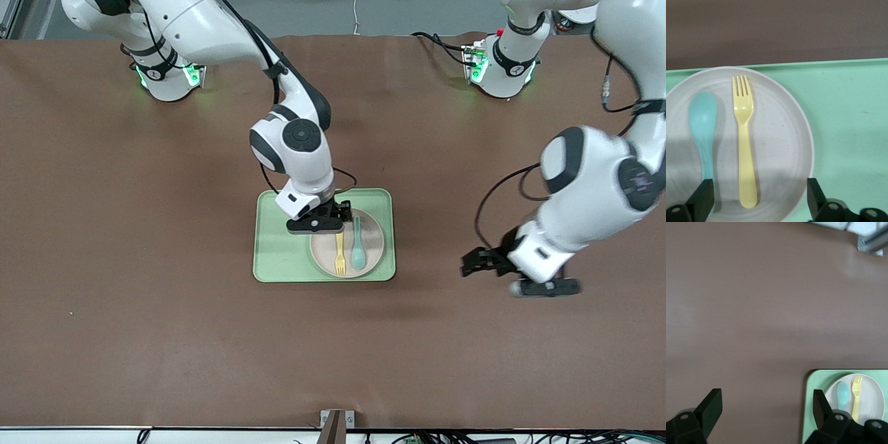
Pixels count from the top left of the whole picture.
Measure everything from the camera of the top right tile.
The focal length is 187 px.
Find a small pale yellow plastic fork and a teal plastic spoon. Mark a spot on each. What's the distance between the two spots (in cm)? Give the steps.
Small pale yellow plastic fork: pixel (743, 139), depth ~ 22.3 cm
Teal plastic spoon: pixel (704, 130), depth ~ 21.4 cm
Difference in the image plane ~ 4.5 cm
Depth difference = 22.3 - 21.4 = 0.9 cm
Straight-line distance = sqrt(difference in the image plane**2 + depth difference**2) = sqrt(4.5**2 + 0.9**2) = 4.6 cm
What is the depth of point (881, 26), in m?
0.23
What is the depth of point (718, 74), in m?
0.22
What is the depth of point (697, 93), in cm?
22.3
